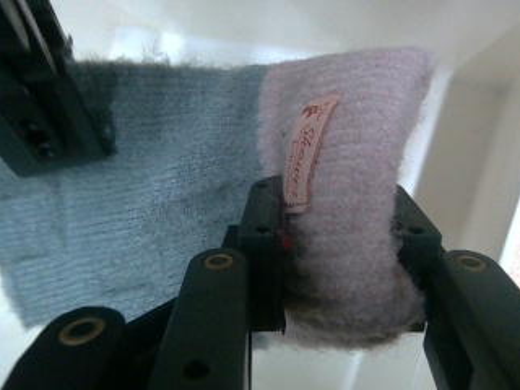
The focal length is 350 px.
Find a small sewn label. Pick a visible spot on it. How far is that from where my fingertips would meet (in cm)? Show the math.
Where the fingertips would meet: pixel (322, 215), depth ≈ 11.2 cm
Small sewn label: pixel (309, 153), depth ≈ 9.2 cm
Forward = object depth − fingertip depth = 9.2 − 11.2 = -2.0 cm
Right of the fingertips ≈ -0.5 cm
Down from the fingertips ≈ -1.7 cm
Straight-line distance = √(forward² + right² + down²) = √((-2.0)² + (-0.5)² + (-1.7)²) = 2.7 cm
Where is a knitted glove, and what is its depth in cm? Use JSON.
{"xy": [148, 212], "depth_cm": 11.5}
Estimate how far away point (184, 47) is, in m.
0.245
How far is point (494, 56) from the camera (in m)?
0.173
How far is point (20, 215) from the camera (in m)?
0.115
